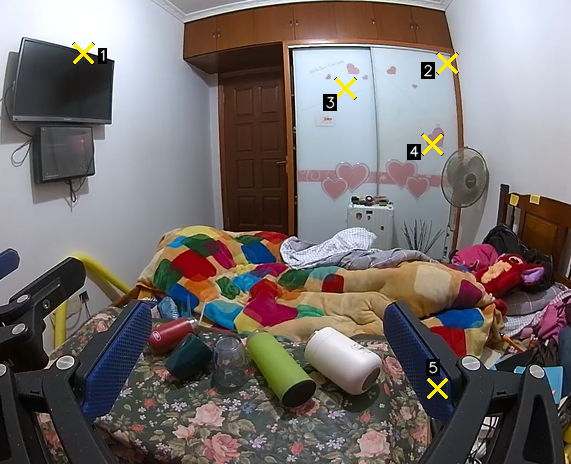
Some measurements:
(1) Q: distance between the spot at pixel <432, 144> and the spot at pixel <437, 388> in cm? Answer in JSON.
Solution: {"result_cm": 248}
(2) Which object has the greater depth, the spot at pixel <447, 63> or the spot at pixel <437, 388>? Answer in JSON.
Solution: {"result": "spot at pixel <447, 63>"}
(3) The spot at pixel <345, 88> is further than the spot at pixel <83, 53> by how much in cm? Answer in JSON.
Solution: {"result_cm": 110}
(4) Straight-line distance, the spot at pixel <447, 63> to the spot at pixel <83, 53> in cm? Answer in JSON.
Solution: {"result_cm": 280}
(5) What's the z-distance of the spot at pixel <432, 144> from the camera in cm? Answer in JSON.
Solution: {"result_cm": 207}
